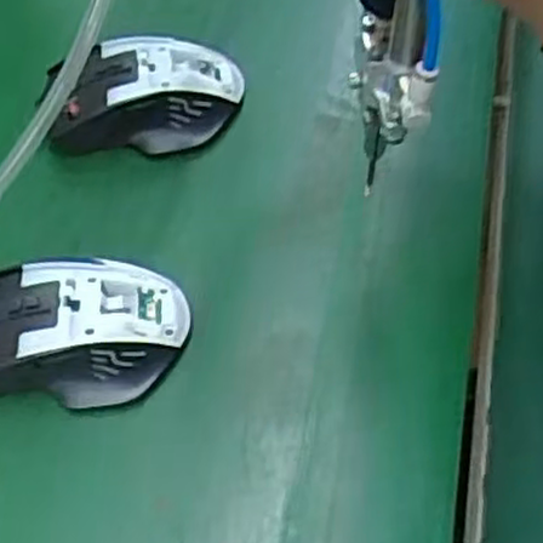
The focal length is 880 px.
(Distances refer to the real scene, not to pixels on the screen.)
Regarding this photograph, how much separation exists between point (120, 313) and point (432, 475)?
160 mm

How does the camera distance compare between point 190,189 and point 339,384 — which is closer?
point 339,384

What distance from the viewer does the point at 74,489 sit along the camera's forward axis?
1.327 feet

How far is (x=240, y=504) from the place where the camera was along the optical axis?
1.301 ft

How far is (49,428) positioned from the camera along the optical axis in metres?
0.417

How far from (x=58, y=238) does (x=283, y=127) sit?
0.149m

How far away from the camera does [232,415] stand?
0.417 metres

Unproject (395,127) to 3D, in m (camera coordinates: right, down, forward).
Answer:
(0.049, -0.057, 0.350)

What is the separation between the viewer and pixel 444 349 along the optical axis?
446 millimetres

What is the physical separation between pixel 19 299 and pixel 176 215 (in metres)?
0.100

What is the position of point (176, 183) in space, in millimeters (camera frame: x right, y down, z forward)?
(-53, -49, 487)

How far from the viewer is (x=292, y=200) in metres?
0.487

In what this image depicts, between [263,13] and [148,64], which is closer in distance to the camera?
[148,64]

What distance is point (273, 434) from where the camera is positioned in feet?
1.355

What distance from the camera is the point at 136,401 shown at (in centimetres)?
41.9

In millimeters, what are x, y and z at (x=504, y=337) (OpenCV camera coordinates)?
(111, 31, 432)

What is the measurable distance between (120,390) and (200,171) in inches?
5.58

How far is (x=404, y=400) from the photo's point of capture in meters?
0.430

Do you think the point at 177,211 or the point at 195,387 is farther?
the point at 177,211

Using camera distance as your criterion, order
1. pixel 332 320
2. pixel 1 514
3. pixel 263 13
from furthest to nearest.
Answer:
pixel 263 13 > pixel 332 320 > pixel 1 514

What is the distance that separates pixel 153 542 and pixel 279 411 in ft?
0.268

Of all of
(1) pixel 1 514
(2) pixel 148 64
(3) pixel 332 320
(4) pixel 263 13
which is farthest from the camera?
(4) pixel 263 13

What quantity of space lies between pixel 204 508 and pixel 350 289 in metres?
0.134
